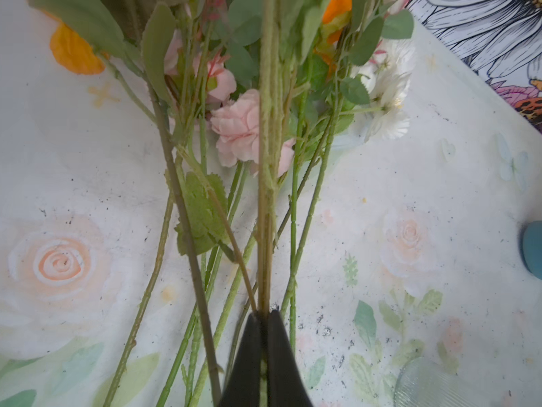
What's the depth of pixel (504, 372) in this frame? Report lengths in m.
Depth: 0.373 m.

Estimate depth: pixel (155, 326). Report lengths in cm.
Estimated at 19.3 cm.

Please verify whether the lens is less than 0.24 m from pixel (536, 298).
Nope.

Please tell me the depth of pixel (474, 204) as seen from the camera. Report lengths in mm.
Around 383 mm.

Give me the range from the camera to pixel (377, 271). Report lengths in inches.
Pixel (377, 271) sits about 11.5 in away.

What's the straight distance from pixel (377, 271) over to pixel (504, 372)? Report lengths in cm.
They're about 29.3 cm apart.

